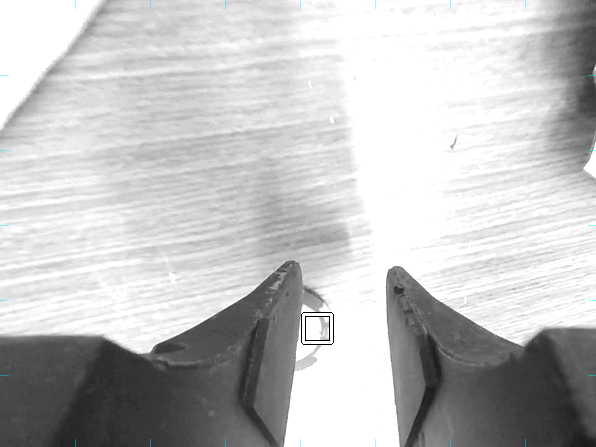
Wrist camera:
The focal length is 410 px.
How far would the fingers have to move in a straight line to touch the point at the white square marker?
40 mm

